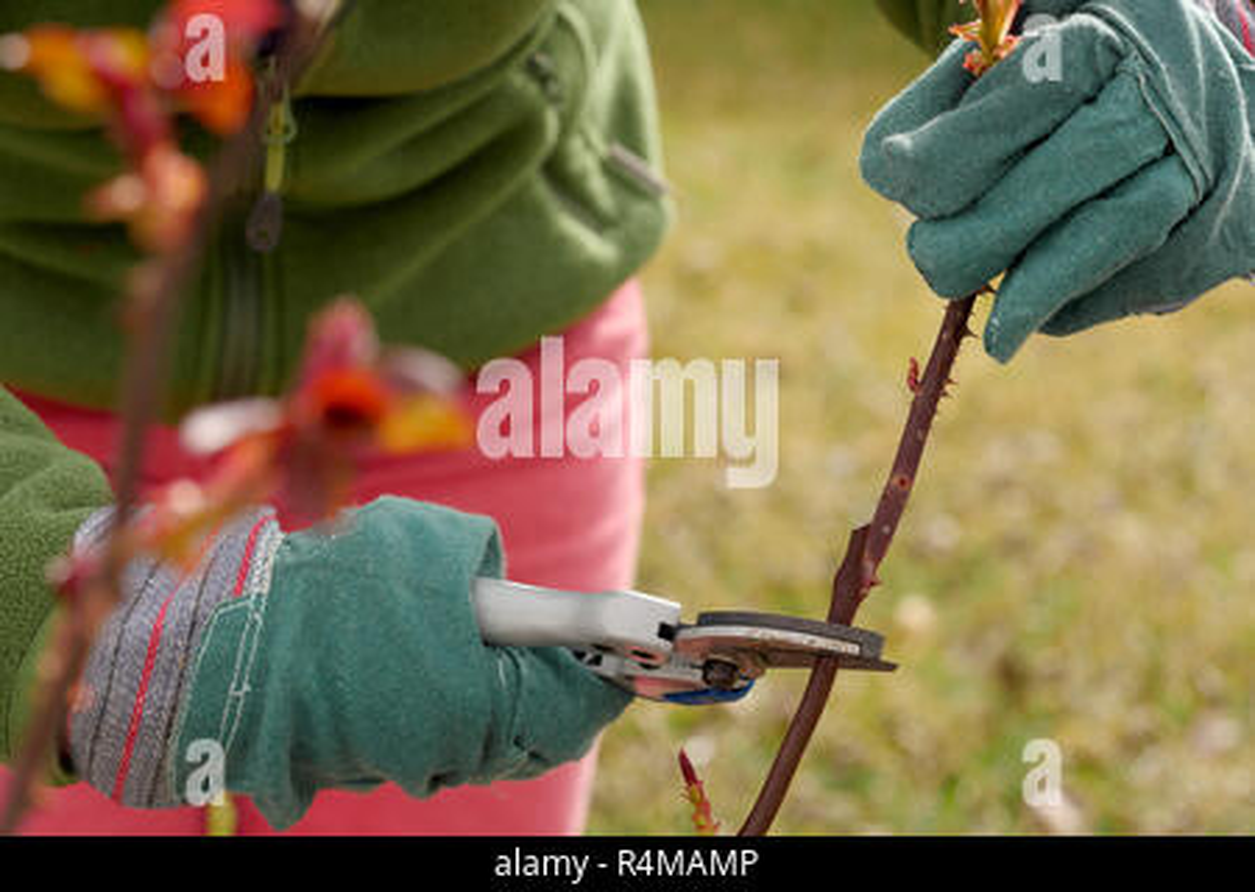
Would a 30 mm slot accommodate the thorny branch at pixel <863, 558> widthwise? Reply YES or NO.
YES
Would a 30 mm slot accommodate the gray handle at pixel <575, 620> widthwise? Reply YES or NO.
YES
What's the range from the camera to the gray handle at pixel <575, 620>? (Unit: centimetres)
It's 77.2 cm away.
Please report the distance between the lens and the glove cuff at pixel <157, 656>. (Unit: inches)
About 30.2 in from the camera.
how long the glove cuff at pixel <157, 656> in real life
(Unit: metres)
I'd put the glove cuff at pixel <157, 656> at 0.107 m.
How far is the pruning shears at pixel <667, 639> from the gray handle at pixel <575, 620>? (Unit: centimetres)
roughly 3.2 cm
